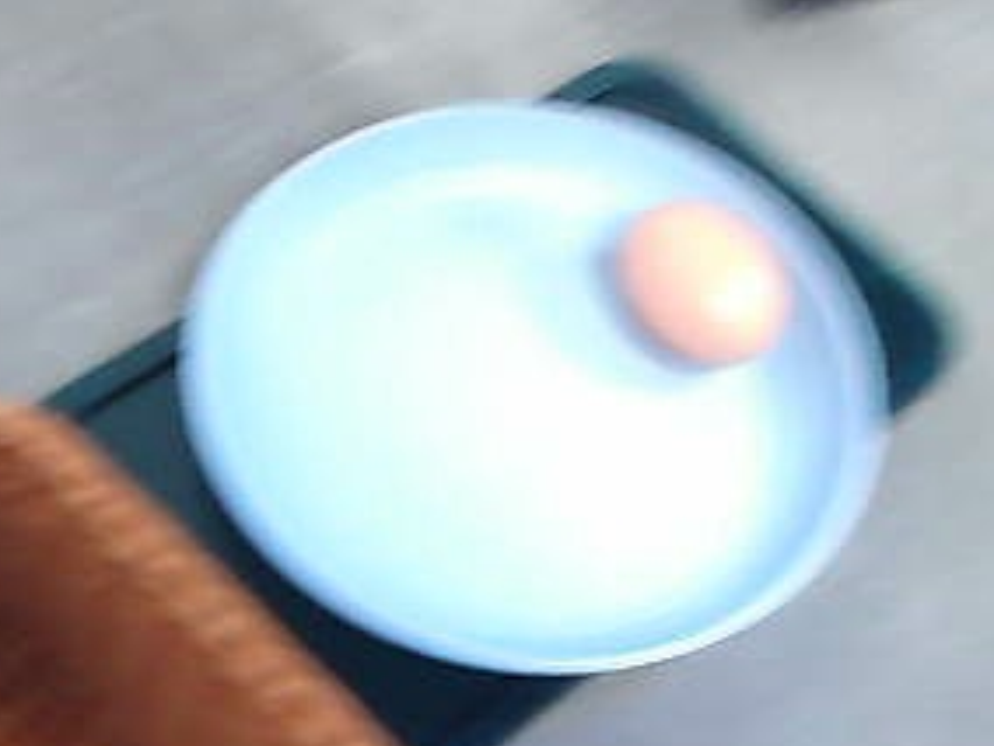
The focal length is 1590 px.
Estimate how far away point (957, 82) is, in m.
0.60
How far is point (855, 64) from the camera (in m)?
0.60
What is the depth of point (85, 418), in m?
0.47
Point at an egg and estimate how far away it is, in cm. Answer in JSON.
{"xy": [701, 278], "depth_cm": 49.9}
